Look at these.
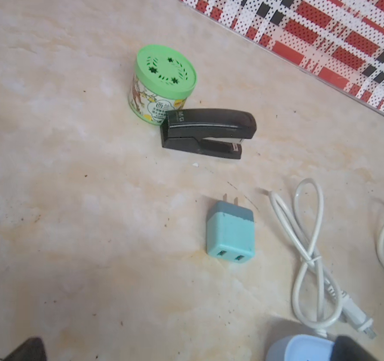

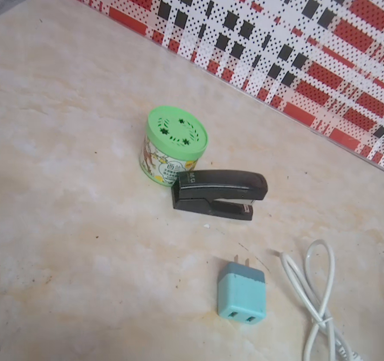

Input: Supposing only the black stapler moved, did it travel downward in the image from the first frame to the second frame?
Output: yes
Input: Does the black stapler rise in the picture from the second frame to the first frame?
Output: yes
